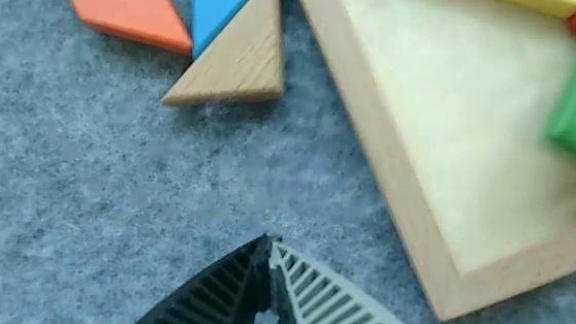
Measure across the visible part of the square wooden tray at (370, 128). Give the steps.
Real size ≈ 6.3 cm
Edges: (355, 129), (572, 38)
Apparent size = √((572 - 355)² + (129 - 38)²) = 235 px
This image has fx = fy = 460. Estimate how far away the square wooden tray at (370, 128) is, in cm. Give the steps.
Distance from the camera = focal length · real size / apparent size = 460 · 6.3 / 235 = 12.3 cm
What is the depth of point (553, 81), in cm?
12.5
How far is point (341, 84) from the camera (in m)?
0.125
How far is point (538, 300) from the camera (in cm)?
12.4
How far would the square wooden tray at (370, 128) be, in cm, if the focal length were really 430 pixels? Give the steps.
Distance from the camera = focal length · real size / apparent size = 430 · 6.3 / 235 = 11.5 cm
